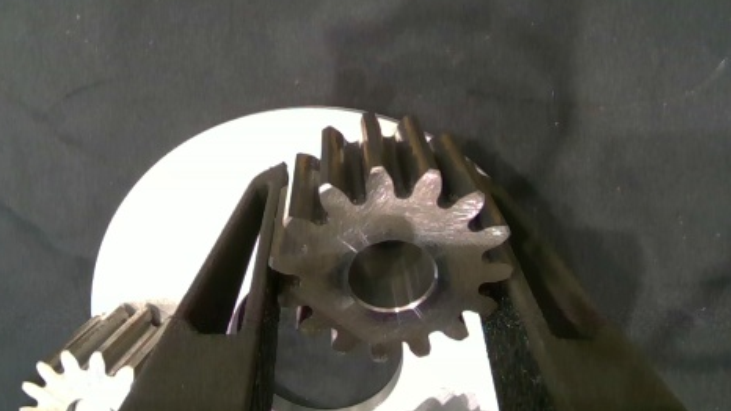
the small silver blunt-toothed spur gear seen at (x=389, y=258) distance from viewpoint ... 9.9 cm
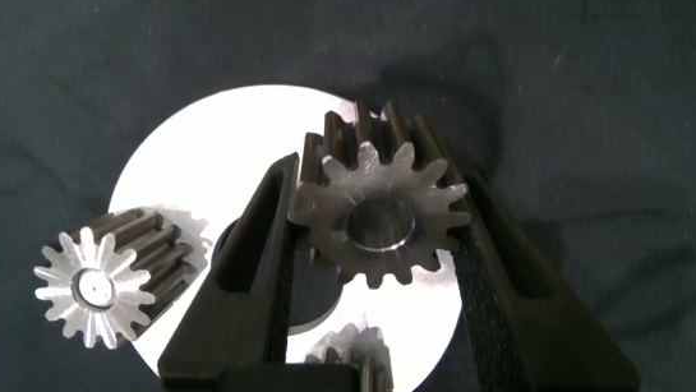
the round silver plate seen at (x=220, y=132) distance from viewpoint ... 14.6 cm
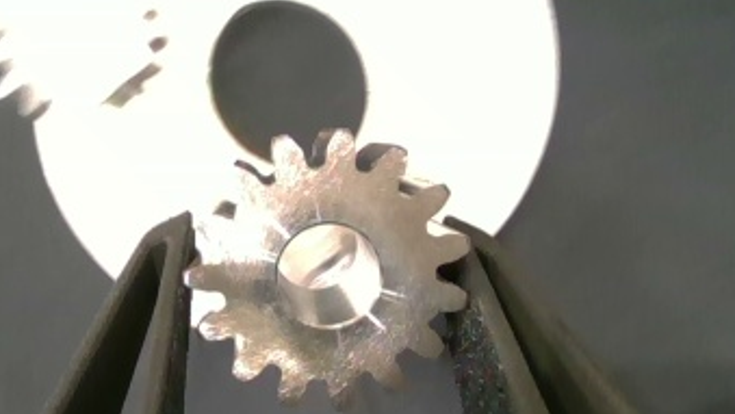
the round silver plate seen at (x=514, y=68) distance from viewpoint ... 20.5 cm
